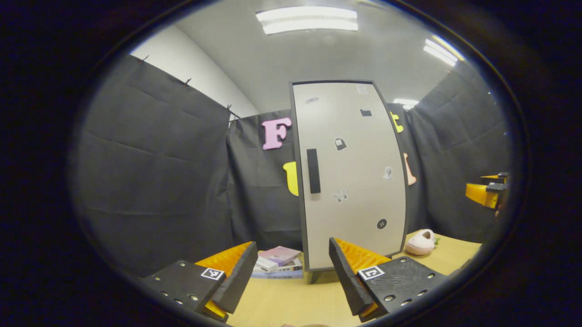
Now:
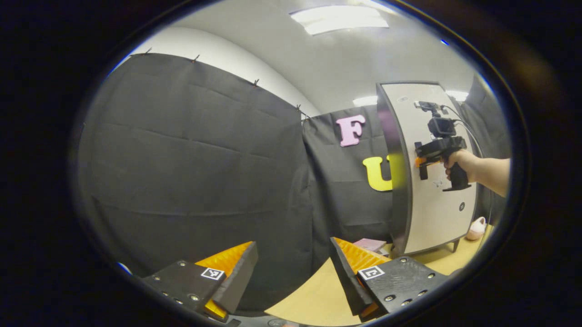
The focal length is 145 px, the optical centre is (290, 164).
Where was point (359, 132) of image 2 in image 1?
[283, 136]
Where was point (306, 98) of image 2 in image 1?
[247, 98]
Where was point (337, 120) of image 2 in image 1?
[263, 122]
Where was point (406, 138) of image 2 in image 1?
[300, 144]
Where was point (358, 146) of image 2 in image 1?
[281, 149]
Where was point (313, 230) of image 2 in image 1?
[234, 235]
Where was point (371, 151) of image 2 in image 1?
[292, 156]
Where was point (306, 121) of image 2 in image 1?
[234, 122]
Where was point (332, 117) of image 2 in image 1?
[259, 119]
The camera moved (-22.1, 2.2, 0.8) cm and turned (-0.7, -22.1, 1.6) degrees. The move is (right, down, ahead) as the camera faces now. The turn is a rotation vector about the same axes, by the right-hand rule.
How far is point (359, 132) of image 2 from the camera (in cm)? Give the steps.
Match in image 1: (283, 136)
Lens distortion: too large to triangulate
Depth by eye ~ 122.1 cm
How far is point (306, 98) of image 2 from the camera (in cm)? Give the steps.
Match in image 1: (247, 98)
Lens distortion: too large to triangulate
Depth by eye ~ 276.7 cm
